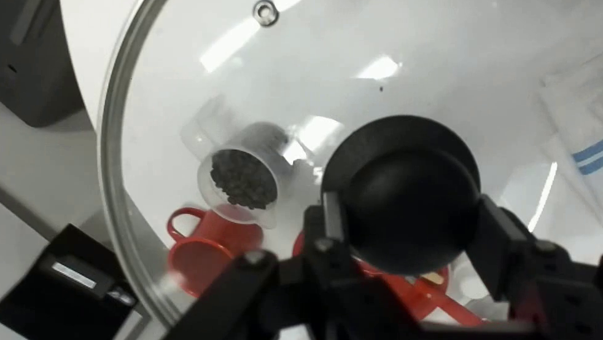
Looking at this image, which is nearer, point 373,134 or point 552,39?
point 373,134

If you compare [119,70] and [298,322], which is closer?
[298,322]

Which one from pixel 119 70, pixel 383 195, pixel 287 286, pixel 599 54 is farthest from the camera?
pixel 599 54

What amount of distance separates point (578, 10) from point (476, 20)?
0.261ft

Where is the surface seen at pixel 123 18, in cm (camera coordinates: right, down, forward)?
(-18.7, -15.9, 48.4)

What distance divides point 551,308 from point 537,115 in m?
0.364

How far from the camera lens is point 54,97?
1052mm

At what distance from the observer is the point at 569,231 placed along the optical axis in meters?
0.448

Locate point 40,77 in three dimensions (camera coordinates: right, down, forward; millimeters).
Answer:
(-573, -204, 1020)

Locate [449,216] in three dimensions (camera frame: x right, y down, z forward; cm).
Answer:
(5.0, 1.6, 15.0)

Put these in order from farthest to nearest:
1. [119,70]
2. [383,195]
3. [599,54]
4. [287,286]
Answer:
1. [599,54]
2. [119,70]
3. [383,195]
4. [287,286]

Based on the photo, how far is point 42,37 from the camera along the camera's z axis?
3.182ft

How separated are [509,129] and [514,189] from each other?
0.065 m

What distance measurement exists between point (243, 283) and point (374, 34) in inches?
14.06

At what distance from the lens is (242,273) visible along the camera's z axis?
4.38 inches

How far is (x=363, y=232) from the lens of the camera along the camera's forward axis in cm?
15.4

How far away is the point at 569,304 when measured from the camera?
9.3cm

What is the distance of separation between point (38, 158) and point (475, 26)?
1.015m

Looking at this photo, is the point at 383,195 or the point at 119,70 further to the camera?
the point at 119,70

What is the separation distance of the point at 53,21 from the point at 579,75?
0.960 m

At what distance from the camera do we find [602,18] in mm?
360

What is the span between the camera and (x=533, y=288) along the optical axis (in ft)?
0.341

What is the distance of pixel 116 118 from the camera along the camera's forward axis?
0.204 metres
